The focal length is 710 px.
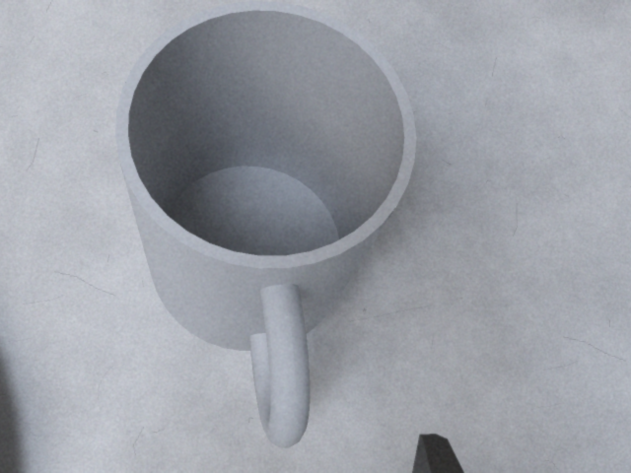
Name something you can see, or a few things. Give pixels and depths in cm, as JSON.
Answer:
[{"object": "mug", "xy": [262, 178], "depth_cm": 27.1}]

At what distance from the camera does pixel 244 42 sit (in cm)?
19.7

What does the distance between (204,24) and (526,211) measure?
159mm

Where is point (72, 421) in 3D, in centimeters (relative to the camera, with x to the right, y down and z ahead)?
(-8.2, 6.2, 23.5)

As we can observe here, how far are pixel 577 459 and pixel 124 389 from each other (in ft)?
0.52

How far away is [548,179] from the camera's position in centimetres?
29.2

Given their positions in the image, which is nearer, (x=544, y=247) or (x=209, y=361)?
(x=209, y=361)

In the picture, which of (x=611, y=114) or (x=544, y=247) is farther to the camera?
(x=611, y=114)

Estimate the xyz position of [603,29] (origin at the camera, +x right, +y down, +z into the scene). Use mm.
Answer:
(127, -92, 322)

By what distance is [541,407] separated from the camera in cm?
25.9

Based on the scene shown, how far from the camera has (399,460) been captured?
9.66 inches

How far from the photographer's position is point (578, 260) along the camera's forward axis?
11.07 inches

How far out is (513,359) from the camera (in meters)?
0.26

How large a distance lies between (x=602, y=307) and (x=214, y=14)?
18.4 cm

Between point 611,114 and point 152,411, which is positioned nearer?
point 152,411

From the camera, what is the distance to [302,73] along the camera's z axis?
0.21 metres

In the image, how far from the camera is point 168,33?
0.18 m

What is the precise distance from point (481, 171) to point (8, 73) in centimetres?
19.3
